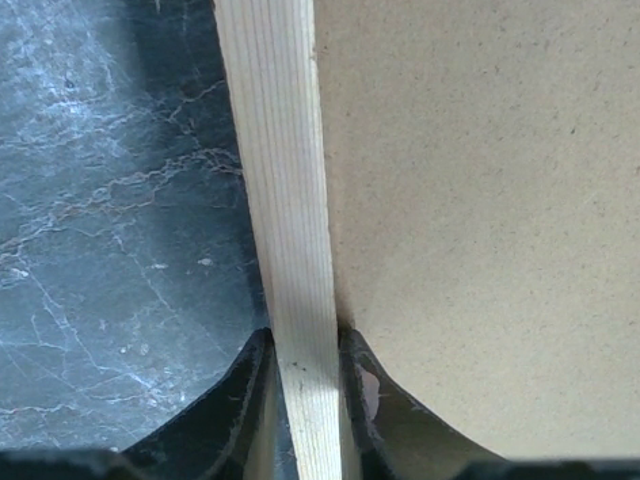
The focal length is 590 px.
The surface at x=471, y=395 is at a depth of 0.178 m.
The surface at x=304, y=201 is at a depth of 0.124 m.
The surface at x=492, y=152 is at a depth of 0.127 m.
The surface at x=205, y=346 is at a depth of 0.154 m.
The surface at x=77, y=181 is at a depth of 0.118 m.
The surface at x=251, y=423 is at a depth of 0.088 m.
